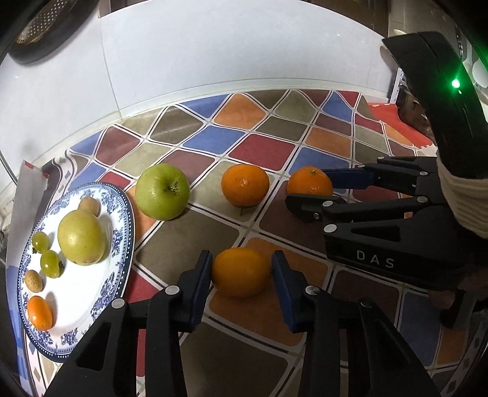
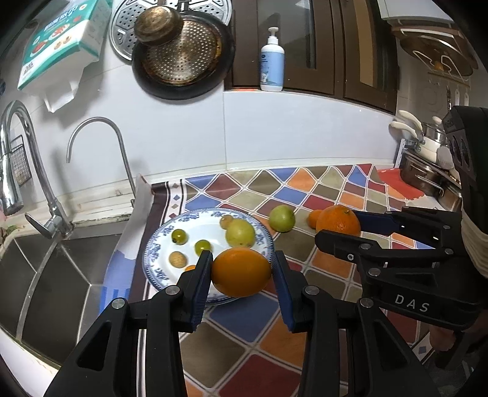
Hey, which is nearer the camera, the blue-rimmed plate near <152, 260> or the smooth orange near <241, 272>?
The smooth orange.
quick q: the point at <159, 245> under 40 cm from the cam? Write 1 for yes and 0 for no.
1
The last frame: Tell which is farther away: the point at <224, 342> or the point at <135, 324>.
The point at <224, 342>.
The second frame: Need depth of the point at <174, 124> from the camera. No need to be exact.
39 cm.
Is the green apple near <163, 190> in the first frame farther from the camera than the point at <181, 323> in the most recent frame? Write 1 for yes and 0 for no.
1
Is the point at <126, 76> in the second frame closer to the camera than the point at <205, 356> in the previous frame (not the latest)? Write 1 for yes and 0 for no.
0
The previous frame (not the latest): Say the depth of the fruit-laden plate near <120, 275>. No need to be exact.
11 cm.
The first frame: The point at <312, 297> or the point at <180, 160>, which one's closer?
The point at <312, 297>.
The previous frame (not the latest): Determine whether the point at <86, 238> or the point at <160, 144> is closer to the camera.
The point at <86, 238>.
